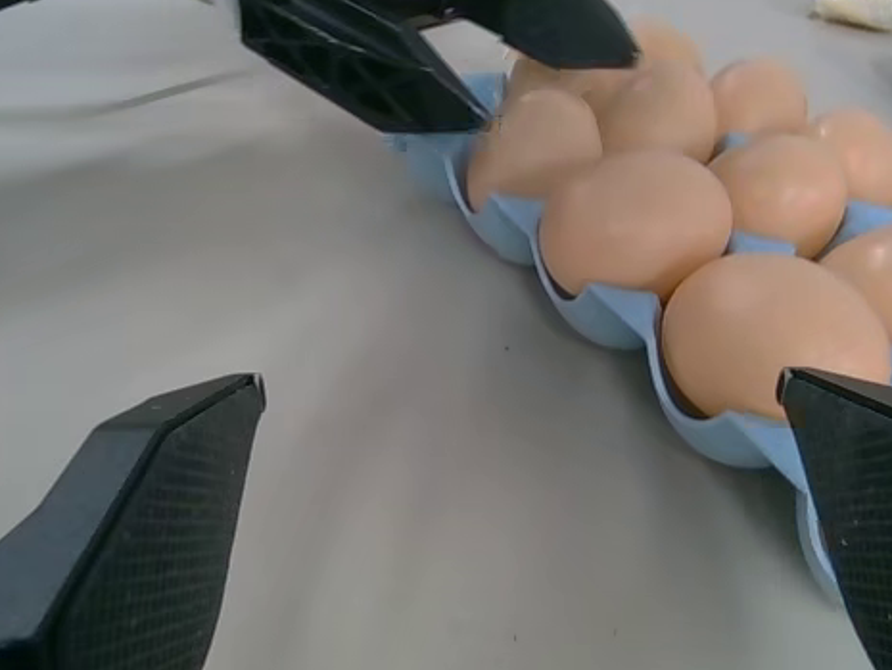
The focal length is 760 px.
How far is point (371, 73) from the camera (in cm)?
20.1
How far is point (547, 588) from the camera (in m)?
0.15
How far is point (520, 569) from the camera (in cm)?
15.6
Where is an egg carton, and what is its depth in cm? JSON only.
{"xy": [616, 317], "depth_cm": 18.4}
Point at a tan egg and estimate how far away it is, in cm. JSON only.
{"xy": [756, 315], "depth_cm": 16.1}
